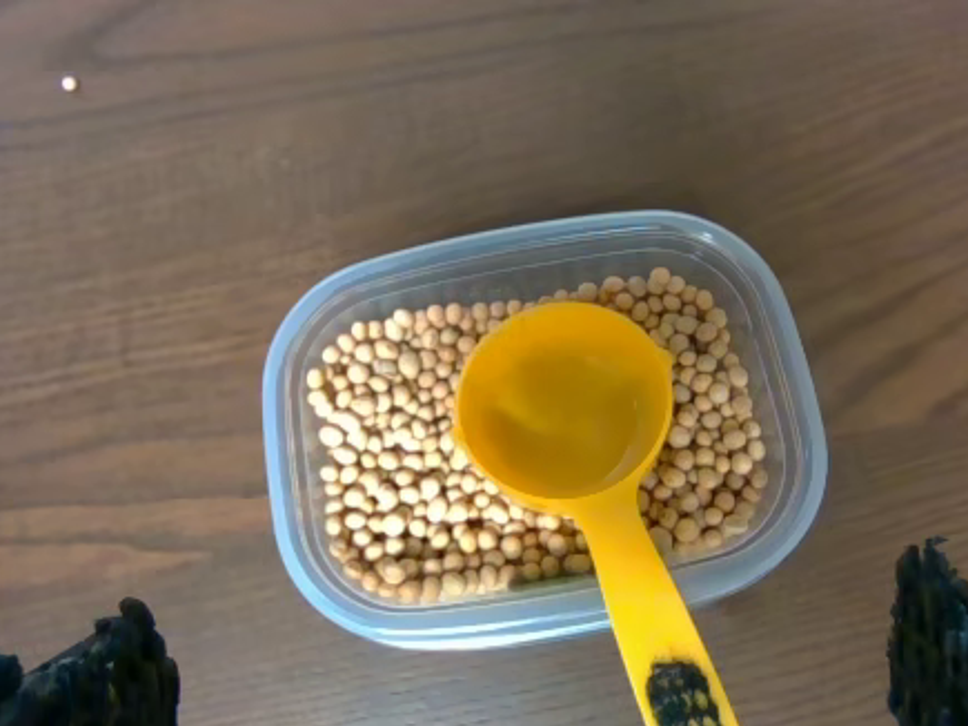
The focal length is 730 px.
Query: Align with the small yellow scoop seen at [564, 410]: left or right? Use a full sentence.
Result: To line up with the small yellow scoop seen at [564, 410], the gripper must shift right.
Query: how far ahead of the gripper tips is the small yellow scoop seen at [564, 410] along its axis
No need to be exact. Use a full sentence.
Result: Along where the gripper points, the separation between its tips and the small yellow scoop seen at [564, 410] is 0.14 m.
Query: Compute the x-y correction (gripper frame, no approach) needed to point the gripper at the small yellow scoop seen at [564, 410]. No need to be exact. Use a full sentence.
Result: To line the gripper up with the small yellow scoop seen at [564, 410] in its own frame, it should move 0.02 m to the right and 0.03 m down.
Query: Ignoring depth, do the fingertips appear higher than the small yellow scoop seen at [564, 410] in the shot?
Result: No.
